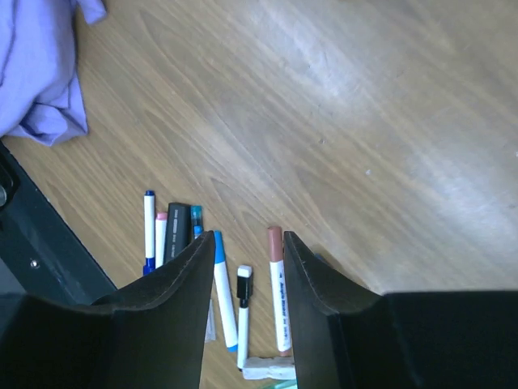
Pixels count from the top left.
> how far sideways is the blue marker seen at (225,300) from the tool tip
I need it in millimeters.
29 millimeters to the left, more or less.
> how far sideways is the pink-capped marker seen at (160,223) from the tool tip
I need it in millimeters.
96 millimeters to the left, more or less.
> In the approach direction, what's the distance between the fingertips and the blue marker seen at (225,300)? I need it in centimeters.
Still 4.2 centimeters.
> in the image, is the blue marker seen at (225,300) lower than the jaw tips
Yes.
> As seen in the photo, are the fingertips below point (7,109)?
Yes.
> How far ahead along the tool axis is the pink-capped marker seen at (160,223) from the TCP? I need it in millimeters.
Around 108 millimeters forward.
